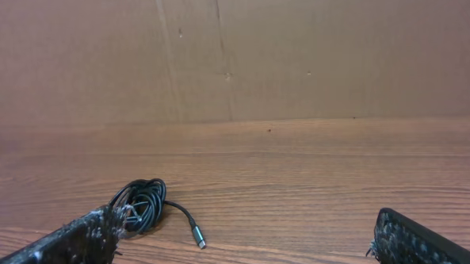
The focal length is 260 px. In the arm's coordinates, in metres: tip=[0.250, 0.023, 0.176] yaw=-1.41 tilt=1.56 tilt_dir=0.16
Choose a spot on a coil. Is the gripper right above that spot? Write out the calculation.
Coil: at (141, 204)
Spot straight below the gripper: below the image
Error right in the image ≈ -0.169 m
Error up in the image ≈ 0.198 m
Image right, in the arm's axes = (cos(yaw), sin(yaw)) = (cos(-1.41), sin(-1.41)) = (0.160, -0.987)
Image up, in the arm's axes = (-sin(yaw), cos(yaw)) = (0.987, 0.160)
Move = error right * image right + error up * image up = -0.169 * (0.160, -0.987) + 0.198 * (0.987, 0.160) = (0.168, 0.198) m
New position = tip + move = (0.250, 0.023) + (0.168, 0.198) = (0.418, 0.221) m
Distance to move = sqrt(0.168^2 + 0.198^2) = 0.260 m
Lined up (within 0.02 m)? 0.260 >= 0.02, so no
